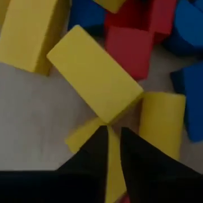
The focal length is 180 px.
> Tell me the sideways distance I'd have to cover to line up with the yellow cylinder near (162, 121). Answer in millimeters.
34 millimeters to the right
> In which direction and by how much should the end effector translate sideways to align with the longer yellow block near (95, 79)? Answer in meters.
0.011 meters to the left
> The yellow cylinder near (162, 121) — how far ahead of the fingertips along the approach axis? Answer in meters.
0.014 meters
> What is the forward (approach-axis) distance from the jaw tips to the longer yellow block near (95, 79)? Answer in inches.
0.5 inches
